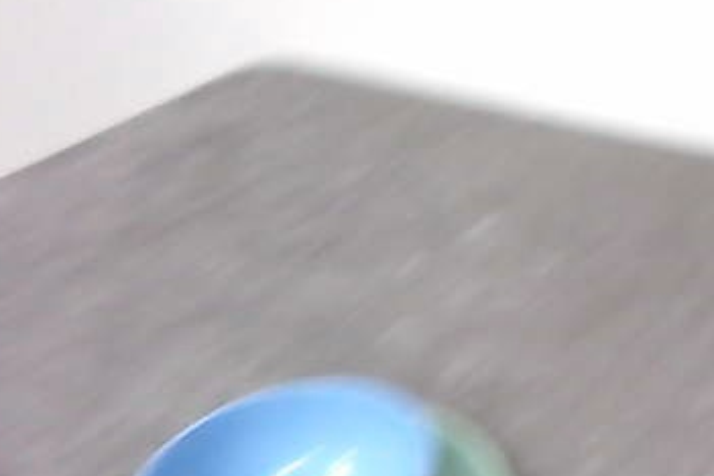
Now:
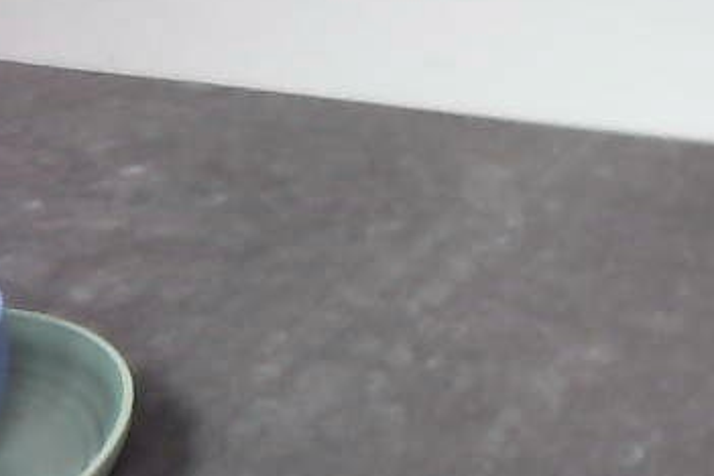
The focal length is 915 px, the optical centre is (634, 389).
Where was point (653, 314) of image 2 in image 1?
out of view
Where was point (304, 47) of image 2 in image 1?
[615, 90]
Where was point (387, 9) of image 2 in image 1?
[691, 63]
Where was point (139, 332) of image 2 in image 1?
[492, 420]
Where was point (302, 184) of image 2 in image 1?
[611, 250]
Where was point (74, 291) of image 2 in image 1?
[445, 372]
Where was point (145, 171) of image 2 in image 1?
[492, 228]
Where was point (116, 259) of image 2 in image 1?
[476, 335]
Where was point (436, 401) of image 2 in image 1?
out of view
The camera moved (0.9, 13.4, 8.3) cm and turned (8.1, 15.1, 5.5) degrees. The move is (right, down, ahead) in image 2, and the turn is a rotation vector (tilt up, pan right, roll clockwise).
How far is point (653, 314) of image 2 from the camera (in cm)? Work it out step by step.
In image 1: out of view, so can't triangulate
Depth ≈ 46.4 cm
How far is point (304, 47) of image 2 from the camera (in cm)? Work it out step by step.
In image 1: (615, 90)
Lens distortion: small
Without the rotation = (615, 90) rotated by (-8.1, -15.1, -5.5) degrees = (349, 233)
Shift in y = 233 − 47 = 186 px
Pixels from centre = 233 − 389 = -156 px
Depth = (focal length × move down − pixels from centre × move ahead) / shift = (915 × 13.4 − (-156) × 8.3) / 186 = (12261 − (-1294.8)) / 186 = 13555.8 / 186 = 72.9 cm
